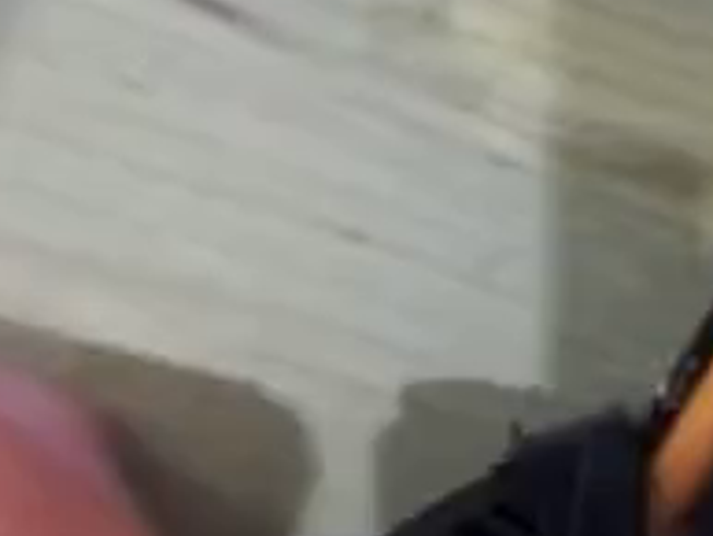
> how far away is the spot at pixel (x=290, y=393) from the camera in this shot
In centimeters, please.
20.6 centimeters
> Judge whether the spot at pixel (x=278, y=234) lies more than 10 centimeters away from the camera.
Yes
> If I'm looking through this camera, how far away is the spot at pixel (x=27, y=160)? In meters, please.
0.202 meters
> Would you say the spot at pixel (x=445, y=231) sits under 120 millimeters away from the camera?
No
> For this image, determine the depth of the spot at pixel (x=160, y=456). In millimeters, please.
211 millimeters
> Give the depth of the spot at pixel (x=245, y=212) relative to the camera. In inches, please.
7.9 inches
